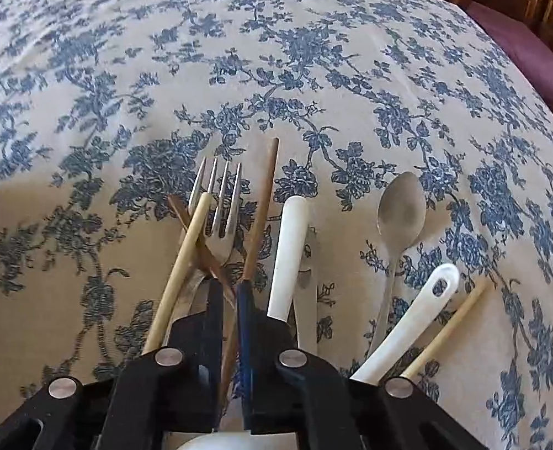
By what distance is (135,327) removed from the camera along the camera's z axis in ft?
0.462

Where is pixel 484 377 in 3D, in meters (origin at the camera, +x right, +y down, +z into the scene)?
(0.114, 0.081, 0.143)

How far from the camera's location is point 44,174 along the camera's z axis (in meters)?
0.178

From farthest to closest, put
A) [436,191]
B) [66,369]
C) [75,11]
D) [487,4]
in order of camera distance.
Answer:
[487,4] → [75,11] → [436,191] → [66,369]

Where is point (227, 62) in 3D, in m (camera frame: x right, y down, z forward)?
(-0.037, -0.132, 0.252)

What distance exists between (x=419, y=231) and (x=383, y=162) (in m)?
0.055

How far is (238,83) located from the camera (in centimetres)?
24.2

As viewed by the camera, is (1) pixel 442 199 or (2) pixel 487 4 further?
(2) pixel 487 4

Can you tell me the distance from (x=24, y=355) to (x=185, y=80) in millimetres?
219

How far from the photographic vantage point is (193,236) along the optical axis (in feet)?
0.515

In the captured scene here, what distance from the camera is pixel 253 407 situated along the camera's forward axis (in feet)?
0.228

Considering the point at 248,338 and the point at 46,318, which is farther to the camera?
the point at 46,318

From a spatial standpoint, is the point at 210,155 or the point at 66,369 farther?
the point at 210,155

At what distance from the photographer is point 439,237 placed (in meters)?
0.187

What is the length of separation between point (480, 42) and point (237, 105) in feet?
1.355

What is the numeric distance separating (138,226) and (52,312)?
0.212 feet

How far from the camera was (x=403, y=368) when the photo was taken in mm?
145

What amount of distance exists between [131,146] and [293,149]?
102 mm

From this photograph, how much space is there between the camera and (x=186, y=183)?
0.186 metres

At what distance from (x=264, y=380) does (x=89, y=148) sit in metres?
0.188

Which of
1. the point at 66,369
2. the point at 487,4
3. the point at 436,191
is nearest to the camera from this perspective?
the point at 66,369

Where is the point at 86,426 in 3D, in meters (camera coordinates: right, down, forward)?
(-0.041, 0.047, 0.059)

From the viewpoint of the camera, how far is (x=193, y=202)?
18.0cm
